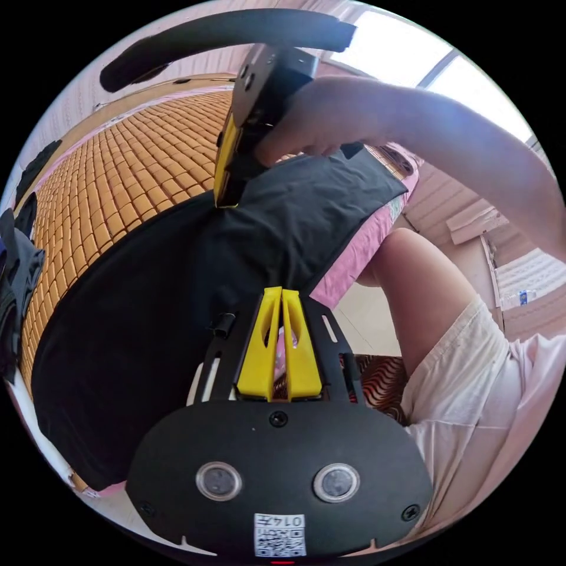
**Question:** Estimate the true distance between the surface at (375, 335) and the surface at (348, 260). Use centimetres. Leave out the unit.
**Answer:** 91.1

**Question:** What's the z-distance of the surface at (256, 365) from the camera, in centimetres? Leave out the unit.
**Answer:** 6.9

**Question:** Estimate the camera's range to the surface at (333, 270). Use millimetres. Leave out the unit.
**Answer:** 235

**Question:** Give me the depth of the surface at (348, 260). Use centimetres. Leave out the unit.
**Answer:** 25.6

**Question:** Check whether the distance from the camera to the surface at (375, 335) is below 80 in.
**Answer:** Yes.

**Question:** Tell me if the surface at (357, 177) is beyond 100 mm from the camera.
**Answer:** Yes.

